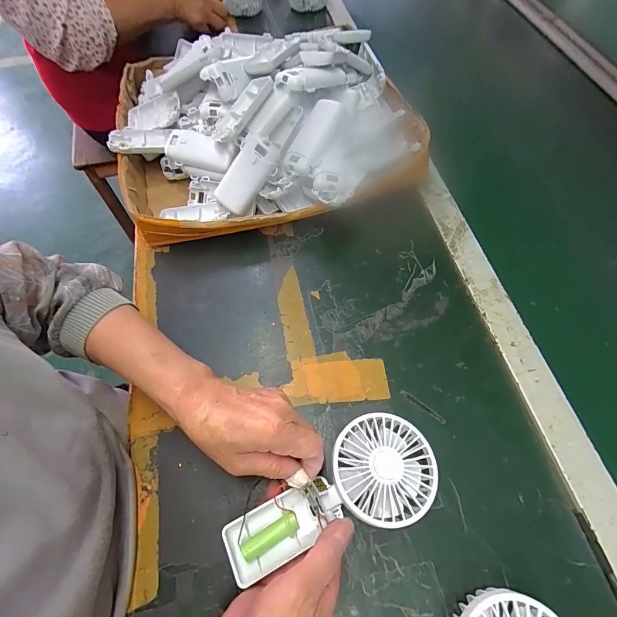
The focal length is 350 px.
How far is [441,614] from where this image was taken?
283mm

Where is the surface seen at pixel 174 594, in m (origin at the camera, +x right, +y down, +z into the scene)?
(-0.111, 0.236, 0.287)

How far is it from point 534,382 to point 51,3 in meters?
0.856

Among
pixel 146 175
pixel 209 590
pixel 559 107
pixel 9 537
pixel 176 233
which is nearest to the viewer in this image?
pixel 9 537

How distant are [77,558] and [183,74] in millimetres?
524

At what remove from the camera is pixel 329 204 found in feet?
1.406

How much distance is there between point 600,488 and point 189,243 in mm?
512

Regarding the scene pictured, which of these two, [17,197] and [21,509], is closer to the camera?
[21,509]

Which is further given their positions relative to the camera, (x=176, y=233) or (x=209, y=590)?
(x=176, y=233)

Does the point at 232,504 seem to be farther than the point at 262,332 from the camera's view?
No

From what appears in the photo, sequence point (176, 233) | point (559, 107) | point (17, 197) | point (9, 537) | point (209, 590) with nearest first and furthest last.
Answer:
1. point (9, 537)
2. point (209, 590)
3. point (176, 233)
4. point (559, 107)
5. point (17, 197)

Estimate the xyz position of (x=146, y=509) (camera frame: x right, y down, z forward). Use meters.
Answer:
(-0.148, 0.183, 0.316)

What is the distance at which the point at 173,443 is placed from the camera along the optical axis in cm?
34.5

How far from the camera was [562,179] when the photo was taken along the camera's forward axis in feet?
3.744

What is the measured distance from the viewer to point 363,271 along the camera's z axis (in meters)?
0.440

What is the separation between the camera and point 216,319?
0.408 meters

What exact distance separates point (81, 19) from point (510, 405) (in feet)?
2.758

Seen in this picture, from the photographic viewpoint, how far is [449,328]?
402mm

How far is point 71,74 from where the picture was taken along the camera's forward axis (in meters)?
0.619

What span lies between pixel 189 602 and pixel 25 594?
0.134m

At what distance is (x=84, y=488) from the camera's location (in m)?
0.249

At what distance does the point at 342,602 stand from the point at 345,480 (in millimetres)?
99

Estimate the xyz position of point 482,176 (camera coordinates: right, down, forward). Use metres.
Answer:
(0.710, -0.539, 1.424)
